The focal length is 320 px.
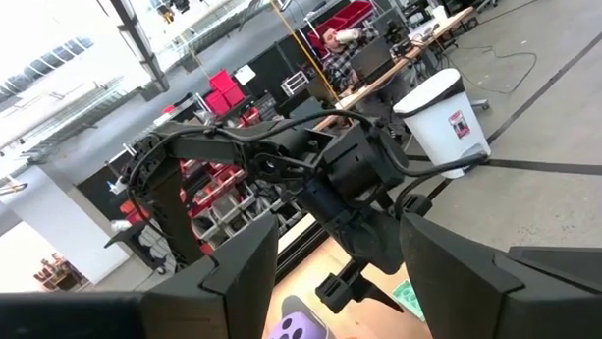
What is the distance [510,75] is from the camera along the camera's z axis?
2.82 meters

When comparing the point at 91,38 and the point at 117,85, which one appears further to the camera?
the point at 117,85

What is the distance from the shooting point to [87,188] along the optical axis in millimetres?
4109

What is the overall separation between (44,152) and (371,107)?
416.8cm

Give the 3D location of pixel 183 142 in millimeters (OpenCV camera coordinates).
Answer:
(-153, -34, 416)

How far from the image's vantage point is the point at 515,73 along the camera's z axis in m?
2.77

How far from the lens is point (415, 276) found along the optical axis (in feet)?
0.30

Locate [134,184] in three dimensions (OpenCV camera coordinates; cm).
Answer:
(-24.4, 2.2, 46.6)

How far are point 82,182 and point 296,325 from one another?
182.39 inches

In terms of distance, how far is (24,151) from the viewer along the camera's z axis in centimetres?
391.2

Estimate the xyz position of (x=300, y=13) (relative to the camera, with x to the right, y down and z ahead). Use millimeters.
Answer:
(-10, -2225, 4512)

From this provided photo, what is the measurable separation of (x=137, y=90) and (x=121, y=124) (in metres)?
0.52

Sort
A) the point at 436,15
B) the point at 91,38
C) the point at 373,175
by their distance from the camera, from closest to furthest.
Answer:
1. the point at 373,175
2. the point at 436,15
3. the point at 91,38

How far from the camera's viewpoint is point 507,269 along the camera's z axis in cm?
6.4

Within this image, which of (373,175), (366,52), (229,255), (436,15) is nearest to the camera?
(229,255)

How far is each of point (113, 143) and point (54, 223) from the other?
1.24m

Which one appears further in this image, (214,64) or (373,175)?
(214,64)

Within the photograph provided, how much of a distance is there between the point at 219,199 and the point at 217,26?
3001 millimetres

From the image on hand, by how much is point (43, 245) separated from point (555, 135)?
5411 mm

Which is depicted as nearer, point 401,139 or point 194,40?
point 401,139

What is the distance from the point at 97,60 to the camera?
3.64 meters

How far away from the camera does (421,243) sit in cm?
8.7

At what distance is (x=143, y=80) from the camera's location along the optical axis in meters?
4.32
